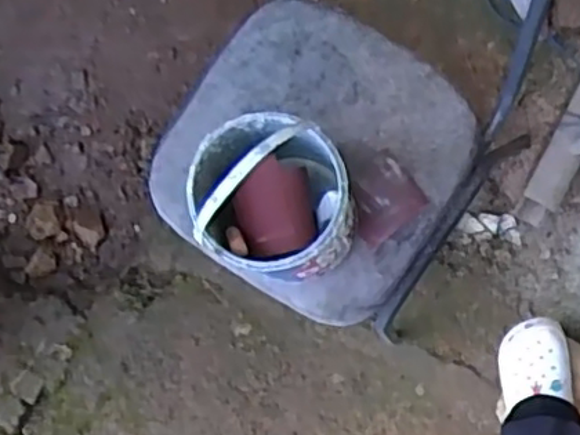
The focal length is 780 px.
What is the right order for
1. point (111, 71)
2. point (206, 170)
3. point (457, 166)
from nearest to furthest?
point (206, 170), point (457, 166), point (111, 71)

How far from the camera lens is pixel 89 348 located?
1658 millimetres

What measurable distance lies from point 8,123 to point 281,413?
0.810 m

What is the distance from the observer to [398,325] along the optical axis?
1484mm

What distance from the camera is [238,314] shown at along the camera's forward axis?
5.094ft

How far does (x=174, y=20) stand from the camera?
1.657 metres

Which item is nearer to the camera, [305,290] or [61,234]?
[305,290]

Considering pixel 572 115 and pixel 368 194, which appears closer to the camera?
pixel 368 194

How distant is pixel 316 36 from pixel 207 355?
710 mm

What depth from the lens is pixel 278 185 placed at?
955mm

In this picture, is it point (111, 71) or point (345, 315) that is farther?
point (111, 71)

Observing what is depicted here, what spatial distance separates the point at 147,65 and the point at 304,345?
0.646m

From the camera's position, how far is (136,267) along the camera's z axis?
5.365 ft

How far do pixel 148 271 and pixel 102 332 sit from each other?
158 millimetres

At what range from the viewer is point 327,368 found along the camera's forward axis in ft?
4.999

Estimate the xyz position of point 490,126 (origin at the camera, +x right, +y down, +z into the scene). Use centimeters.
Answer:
(29.6, -13.3, 113.5)

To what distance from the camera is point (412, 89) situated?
3.624ft

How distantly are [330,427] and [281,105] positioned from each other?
703mm

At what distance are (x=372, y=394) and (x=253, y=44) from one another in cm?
72.5

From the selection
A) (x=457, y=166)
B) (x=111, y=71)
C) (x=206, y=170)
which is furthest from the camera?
(x=111, y=71)

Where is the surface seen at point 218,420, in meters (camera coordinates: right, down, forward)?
(-0.140, 0.412, 1.582)

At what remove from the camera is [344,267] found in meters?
1.088

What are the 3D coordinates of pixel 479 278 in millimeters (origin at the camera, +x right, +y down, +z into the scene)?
(366, 117, 1464)
